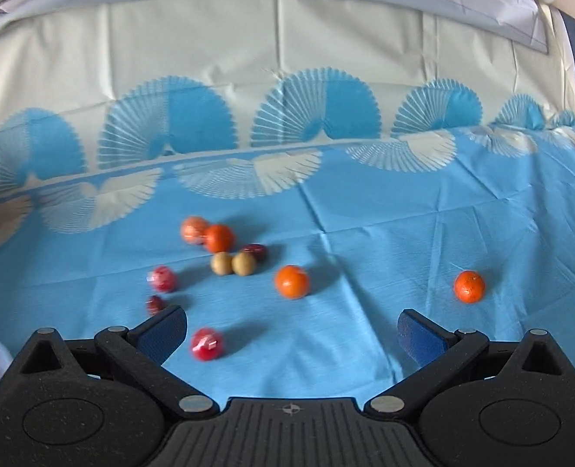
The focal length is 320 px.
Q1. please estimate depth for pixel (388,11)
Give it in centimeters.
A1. 53.6 centimeters

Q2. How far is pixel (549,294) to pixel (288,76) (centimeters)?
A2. 55.9 centimeters

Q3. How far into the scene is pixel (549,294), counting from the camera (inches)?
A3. 11.9 inches

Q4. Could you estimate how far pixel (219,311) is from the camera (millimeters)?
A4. 339 millimeters

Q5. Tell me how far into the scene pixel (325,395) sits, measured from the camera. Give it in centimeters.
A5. 25.6 centimeters

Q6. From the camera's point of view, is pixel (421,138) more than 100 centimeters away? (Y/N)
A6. N

